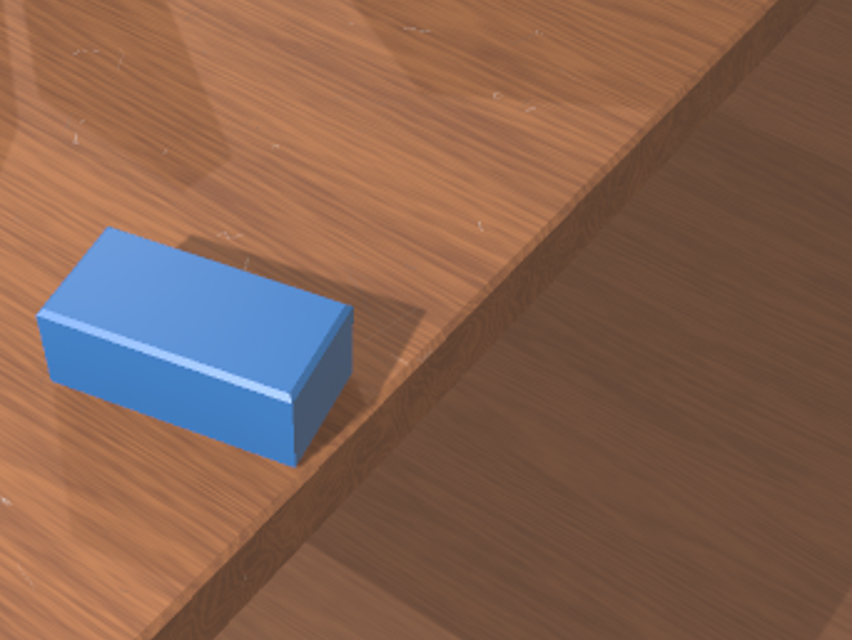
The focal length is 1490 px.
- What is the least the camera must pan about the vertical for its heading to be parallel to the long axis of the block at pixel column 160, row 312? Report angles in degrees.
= 70
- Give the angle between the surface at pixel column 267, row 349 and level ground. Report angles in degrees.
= 0
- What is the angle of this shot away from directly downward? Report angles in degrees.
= 44
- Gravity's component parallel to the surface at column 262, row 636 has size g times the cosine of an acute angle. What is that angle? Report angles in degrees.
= 90
